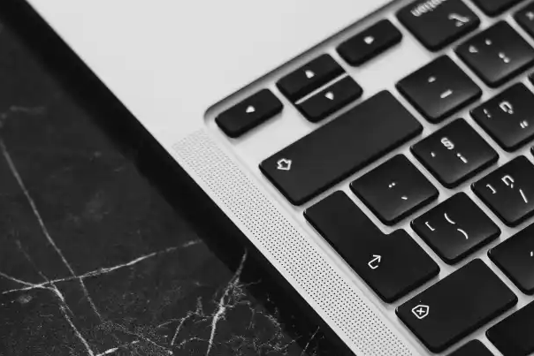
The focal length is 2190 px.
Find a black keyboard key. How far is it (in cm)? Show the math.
Pixel: (340, 147)
Edges: (272, 182), (407, 110)
Span in pixels = √((407 − 272)² + (182 − 110)²) = 153 px
Physical span ≈ 4.3 cm
Depth = focal length × physical span ÷ span in pixels = 2190 × 4.3 ÷ 153 = 61.5 cm
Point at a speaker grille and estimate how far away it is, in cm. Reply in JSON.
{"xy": [309, 273], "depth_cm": 60.8}
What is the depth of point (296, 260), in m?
0.610
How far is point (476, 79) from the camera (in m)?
0.634
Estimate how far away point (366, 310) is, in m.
0.602
